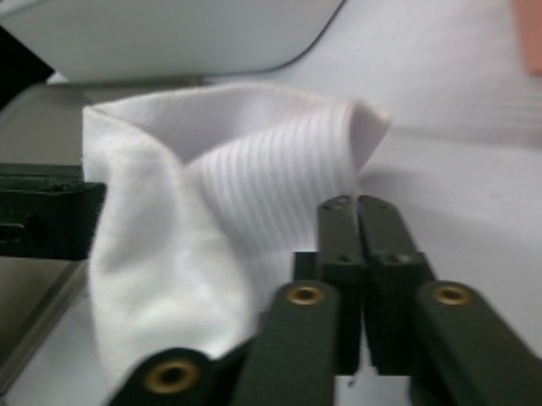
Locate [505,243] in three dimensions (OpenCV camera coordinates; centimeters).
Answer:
(6.5, 1.1, 10.7)

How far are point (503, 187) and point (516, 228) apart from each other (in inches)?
0.60

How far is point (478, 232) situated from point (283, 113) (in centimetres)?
6.6

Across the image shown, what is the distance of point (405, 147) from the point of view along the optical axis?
147 millimetres

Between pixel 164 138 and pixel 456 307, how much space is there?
0.09 meters

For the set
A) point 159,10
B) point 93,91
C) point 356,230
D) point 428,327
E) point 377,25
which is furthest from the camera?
point 93,91

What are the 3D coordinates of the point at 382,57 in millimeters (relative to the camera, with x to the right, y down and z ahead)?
(53, -68, 187)

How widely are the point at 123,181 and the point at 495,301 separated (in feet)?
0.33

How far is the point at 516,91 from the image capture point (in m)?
0.13

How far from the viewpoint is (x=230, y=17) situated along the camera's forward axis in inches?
8.14

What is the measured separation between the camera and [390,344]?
7.0 cm

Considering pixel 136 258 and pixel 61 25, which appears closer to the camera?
pixel 136 258

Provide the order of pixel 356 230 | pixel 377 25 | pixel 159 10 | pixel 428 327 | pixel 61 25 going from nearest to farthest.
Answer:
pixel 428 327
pixel 356 230
pixel 377 25
pixel 159 10
pixel 61 25

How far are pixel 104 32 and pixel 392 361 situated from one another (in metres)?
0.28

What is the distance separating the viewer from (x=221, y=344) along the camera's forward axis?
0.09 metres

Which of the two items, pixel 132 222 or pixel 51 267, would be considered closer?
pixel 132 222

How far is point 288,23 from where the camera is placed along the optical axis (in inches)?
8.23

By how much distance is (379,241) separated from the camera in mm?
76

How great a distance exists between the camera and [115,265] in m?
0.10

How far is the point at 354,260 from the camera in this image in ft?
0.23

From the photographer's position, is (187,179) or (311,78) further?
(311,78)

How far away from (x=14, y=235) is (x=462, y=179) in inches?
5.21

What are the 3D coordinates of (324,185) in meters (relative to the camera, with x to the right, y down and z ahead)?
(0.013, -0.004, 0.098)
